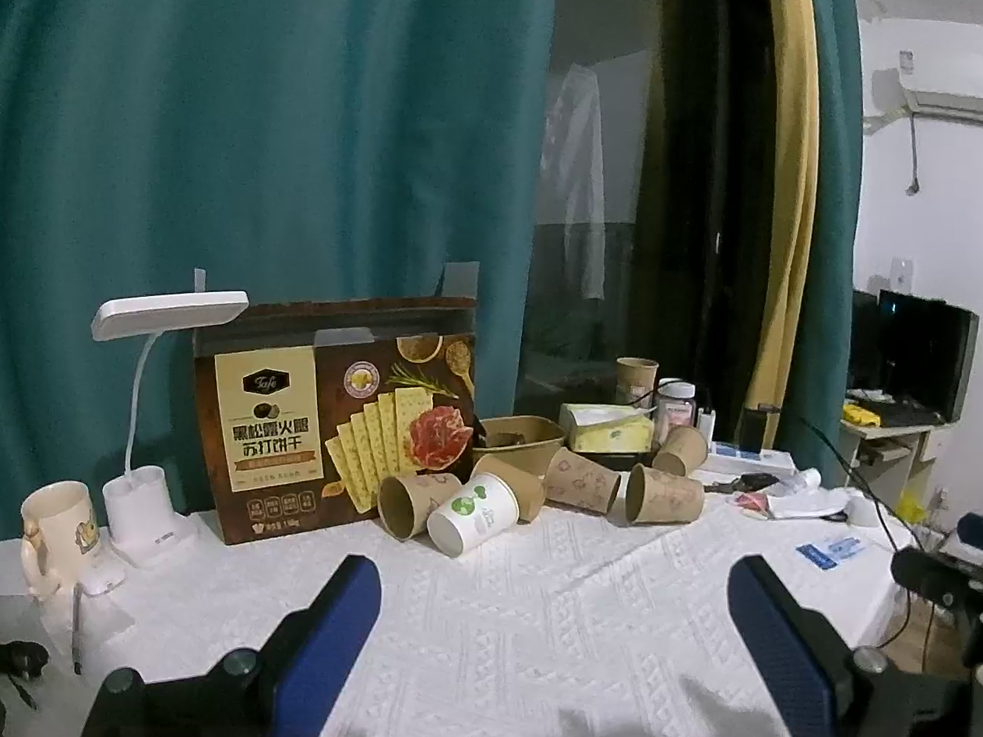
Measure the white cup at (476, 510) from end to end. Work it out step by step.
True size ≈ 10.2 cm
Edges: (433, 540), (510, 489)
Apparent size = sqrt((510 - 433)^2 + (540 - 489)^2) = 92 px
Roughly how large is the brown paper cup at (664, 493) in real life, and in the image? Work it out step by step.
True size ≈ 9.8 cm
Edges: (626, 493), (703, 493)
Apparent size = 703 - 626 = 77 px
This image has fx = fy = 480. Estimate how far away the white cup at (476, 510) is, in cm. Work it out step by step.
Depth = focal length * true size / apparent size = 480 * 10.2 / 92 = 53.2 cm
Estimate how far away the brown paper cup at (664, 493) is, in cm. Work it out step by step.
Depth = focal length * true size / apparent size = 480 * 9.8 / 77 = 61.1 cm
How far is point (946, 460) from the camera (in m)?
1.598
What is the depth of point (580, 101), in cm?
136.6
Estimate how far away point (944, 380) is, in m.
1.377
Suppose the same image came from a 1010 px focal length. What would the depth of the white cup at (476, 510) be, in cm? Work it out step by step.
Depth = focal length * true size / apparent size = 1010 * 10.2 / 92 = 112.0 cm
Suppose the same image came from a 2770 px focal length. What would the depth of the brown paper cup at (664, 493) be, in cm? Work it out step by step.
Depth = focal length * true size / apparent size = 2770 * 9.8 / 77 = 352.5 cm
